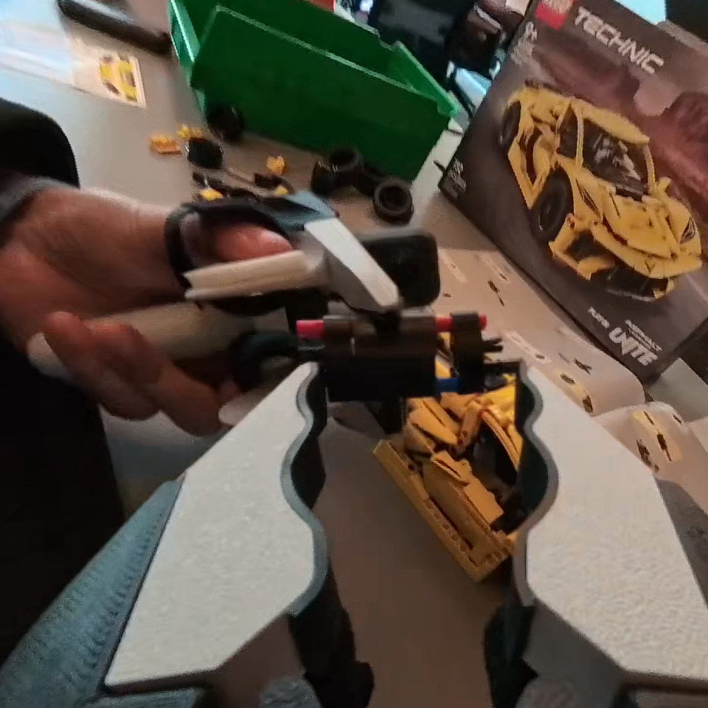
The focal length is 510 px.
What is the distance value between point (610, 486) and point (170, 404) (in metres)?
0.180

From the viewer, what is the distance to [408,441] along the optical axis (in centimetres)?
29.5

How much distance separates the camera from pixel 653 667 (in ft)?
0.173

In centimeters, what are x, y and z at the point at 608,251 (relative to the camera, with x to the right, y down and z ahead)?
(28.7, -11.2, 54.8)

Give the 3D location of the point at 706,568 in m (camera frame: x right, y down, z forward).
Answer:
(0.052, 0.032, 0.064)

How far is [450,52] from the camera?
2.021 meters

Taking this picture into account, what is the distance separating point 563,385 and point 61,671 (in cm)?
42.9

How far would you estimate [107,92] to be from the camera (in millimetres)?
555

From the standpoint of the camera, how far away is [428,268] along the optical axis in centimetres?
29.6

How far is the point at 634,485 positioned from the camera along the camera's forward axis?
0.267 feet

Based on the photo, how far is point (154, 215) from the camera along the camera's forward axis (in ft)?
0.742

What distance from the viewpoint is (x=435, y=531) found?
287 millimetres

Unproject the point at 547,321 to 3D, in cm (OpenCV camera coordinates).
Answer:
(21.9, -3.4, 54.7)

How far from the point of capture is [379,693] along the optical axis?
8.29 inches
